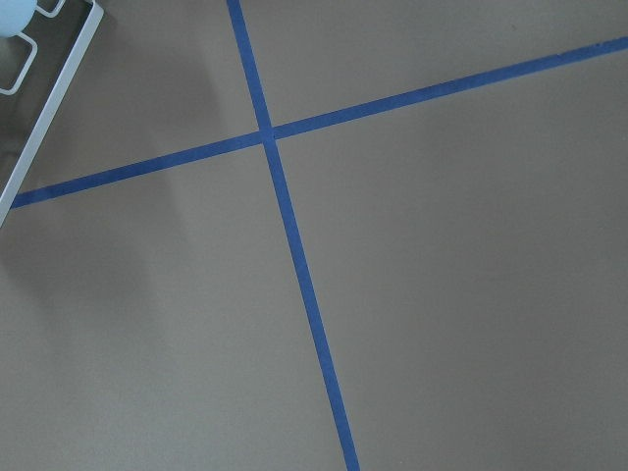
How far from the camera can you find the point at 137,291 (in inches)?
14.16

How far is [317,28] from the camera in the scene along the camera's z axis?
13.84 inches

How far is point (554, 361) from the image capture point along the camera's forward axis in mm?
360

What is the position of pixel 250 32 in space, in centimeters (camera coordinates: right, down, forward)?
(-4.9, -15.8, 35.2)

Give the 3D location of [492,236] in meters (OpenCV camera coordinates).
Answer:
(0.139, -0.001, 0.356)

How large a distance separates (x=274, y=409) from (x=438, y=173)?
22.6cm

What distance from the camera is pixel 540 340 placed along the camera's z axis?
0.359 m

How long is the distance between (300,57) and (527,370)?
30.3cm

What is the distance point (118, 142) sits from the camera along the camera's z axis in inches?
13.97

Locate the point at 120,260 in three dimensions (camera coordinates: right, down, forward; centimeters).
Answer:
(-15.3, 1.8, 35.9)

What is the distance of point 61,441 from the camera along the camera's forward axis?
363mm

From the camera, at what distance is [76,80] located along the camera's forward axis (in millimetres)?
353

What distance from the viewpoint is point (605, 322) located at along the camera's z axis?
35.8 cm

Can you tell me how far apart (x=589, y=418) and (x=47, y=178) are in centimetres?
46.8

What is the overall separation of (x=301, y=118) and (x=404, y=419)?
0.251 metres

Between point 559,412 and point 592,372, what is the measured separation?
4.1 centimetres

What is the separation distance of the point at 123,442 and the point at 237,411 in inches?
3.75

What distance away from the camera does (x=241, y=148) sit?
355 mm
